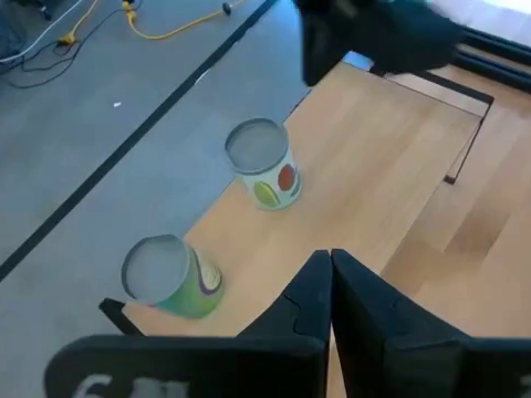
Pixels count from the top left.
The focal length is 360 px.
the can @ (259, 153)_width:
5 centimetres
